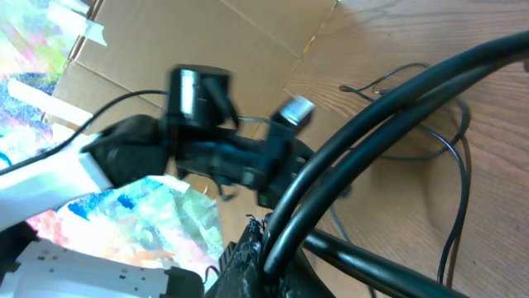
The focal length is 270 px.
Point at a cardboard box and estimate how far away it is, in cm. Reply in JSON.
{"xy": [246, 36], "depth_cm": 86.1}
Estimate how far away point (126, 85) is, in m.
0.829
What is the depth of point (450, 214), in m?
0.276
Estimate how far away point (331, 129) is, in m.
0.545
